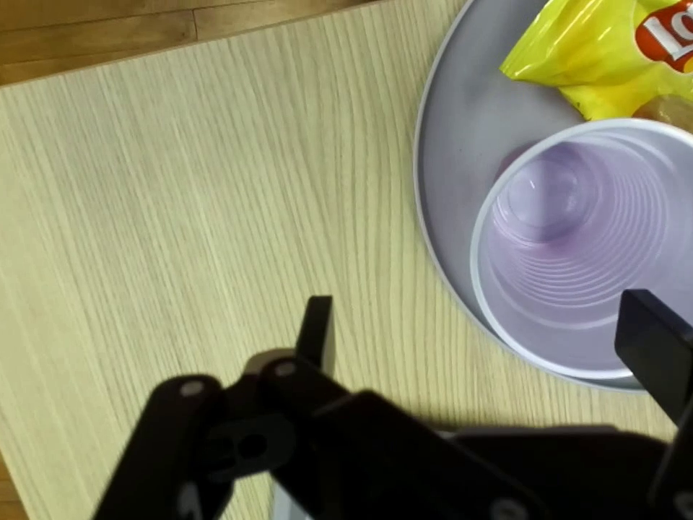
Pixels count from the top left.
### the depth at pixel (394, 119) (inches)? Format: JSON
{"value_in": 11.5}

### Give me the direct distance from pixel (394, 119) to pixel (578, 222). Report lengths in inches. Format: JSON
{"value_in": 4.6}

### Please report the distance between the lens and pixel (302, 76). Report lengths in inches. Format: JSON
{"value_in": 11.5}

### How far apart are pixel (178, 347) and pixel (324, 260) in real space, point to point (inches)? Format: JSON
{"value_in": 4.5}

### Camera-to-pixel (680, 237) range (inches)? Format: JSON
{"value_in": 8.8}

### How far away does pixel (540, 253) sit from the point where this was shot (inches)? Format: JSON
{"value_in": 11.5}

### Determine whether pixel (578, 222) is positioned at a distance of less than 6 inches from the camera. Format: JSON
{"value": false}

